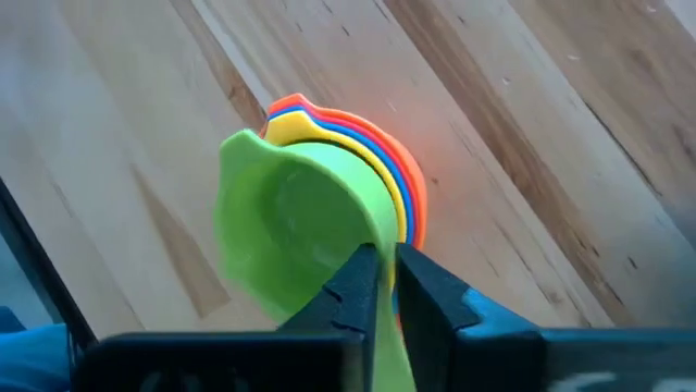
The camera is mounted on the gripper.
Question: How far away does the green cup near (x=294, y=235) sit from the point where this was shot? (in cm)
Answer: Approx. 14.0 cm

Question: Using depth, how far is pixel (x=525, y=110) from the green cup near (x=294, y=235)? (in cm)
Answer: Approx. 12.1 cm

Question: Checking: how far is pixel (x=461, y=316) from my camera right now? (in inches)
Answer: Approx. 2.5 in

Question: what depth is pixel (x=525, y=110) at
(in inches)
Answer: Approx. 6.5 in

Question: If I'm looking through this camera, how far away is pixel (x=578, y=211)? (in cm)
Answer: Approx. 16.4 cm

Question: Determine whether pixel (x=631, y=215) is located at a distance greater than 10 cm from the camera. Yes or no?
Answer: Yes

